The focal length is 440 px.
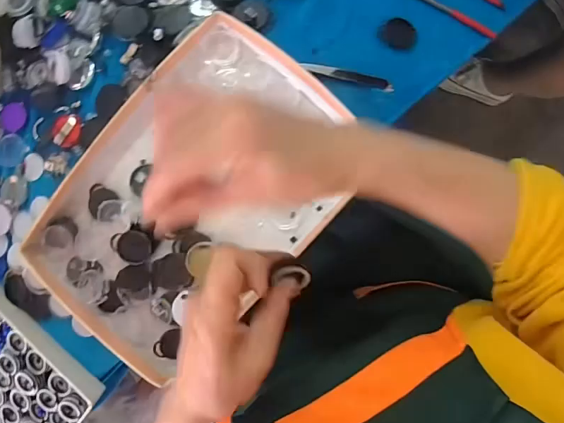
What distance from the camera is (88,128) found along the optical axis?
37.6 cm

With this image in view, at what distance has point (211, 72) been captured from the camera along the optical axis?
37.4 cm

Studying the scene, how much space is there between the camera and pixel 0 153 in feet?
1.219

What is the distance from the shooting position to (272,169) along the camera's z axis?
0.223 metres

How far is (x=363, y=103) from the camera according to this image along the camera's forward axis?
0.386 meters

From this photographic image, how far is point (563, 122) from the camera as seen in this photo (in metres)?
0.931

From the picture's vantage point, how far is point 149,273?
0.376 metres

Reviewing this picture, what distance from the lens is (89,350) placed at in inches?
15.34

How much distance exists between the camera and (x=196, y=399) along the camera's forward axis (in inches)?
9.85

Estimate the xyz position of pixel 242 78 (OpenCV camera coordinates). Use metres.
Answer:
(-0.032, -0.120, 0.377)
